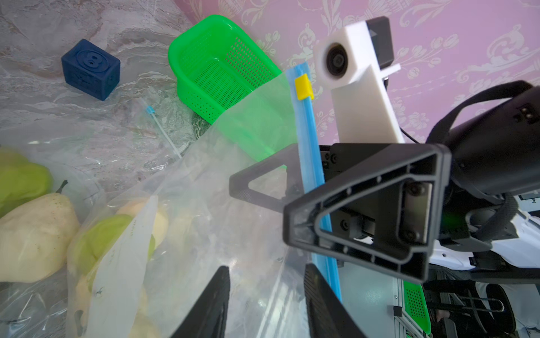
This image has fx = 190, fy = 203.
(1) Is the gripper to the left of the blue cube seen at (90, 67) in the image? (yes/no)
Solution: no
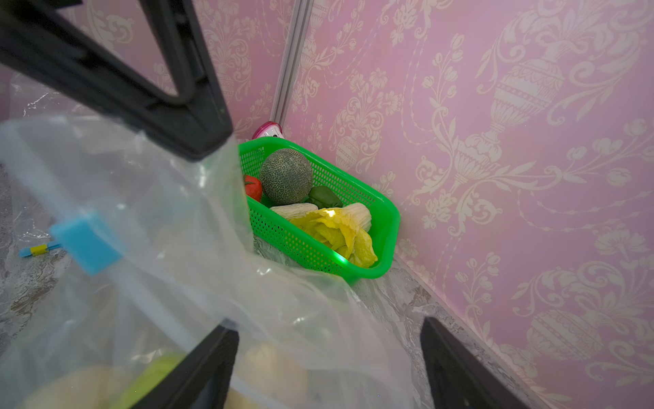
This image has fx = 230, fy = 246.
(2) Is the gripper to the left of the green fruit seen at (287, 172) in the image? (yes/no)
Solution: no
